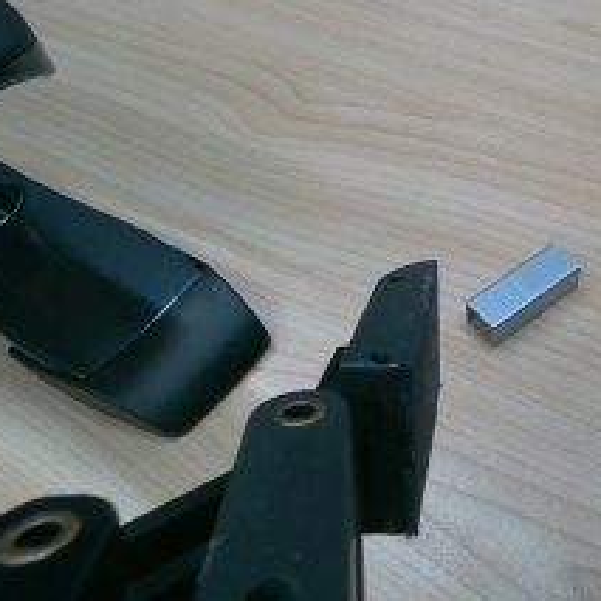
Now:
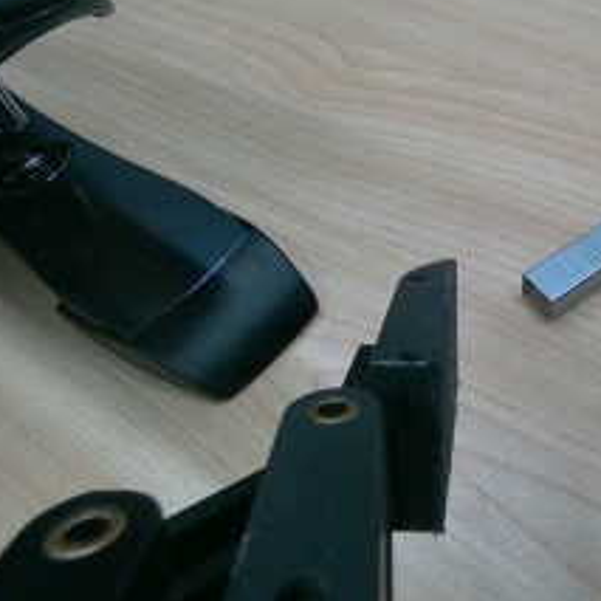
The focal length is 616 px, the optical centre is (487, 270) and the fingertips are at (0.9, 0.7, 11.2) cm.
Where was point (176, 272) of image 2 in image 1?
[128, 312]
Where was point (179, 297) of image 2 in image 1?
[131, 336]
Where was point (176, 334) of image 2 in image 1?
[129, 373]
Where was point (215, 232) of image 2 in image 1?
[168, 271]
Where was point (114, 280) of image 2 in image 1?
[66, 322]
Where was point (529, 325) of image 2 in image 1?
[472, 352]
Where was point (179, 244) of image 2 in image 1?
[131, 283]
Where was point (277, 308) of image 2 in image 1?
[229, 344]
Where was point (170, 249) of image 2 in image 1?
[123, 289]
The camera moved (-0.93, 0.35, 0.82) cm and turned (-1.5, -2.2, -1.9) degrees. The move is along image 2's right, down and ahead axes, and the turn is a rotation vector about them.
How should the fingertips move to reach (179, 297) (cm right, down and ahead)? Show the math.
Match in image 1: (131, 336)
Lens distortion: small
Corrected for the turn = (131, 336) rotated by (1.5, 2.2, 1.9) degrees = (161, 307)
Shift in x = 161 - 179 = -18 px
Pixels from centre = 161 - 487 = -326 px
Depth = (focal length * move right - pixels from centre * move ahead) / shift = (616 * (-0.93) - (-326) * 0.82) / (-18) = (-572.88 - (-267.32)) / (-18) = -305.56 / (-18) = 17.0 cm
Right of the camera = (x - centre x) * depth / focal length = (179 - 487) * 17.0 / 616 = -8.5 cm
Down from the camera = (y - centre y) * depth / focal length = (297 - 270) * 17.0 / 616 = 0.7 cm
From the fingertips = (right, down, depth) - fingertips = (-8.5, 0.7, 17.0) - (0.9, 0.7, 11.2) = (-9.4, 0.0, 5.8) cm
Between the fingers? no
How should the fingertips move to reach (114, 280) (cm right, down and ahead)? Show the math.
Match in image 1: (66, 322)
Lens distortion: small
Corrected for the turn = (66, 322) rotated by (1.5, 2.2, 1.9) degrees = (99, 291)
Shift in x = 99 - 114 = -15 px
Pixels from centre = 99 - 487 = -388 px
Depth = (focal length * move right - pixels from centre * move ahead) / shift = (616 * (-0.93) - (-388) * 0.82) / (-15) = (-572.88 - (-318.16)) / (-15) = -254.72 / (-15) = 17.0 cm
Right of the camera = (x - centre x) * depth / focal length = (114 - 487) * 17.0 / 616 = -10.3 cm
Down from the camera = (y - centre y) * depth / focal length = (280 - 270) * 17.0 / 616 = 0.3 cm
From the fingertips = (right, down, depth) - fingertips = (-10.3, 0.3, 17.0) - (0.9, 0.7, 11.2) = (-11.2, -0.4, 5.8) cm
Between the fingers? no
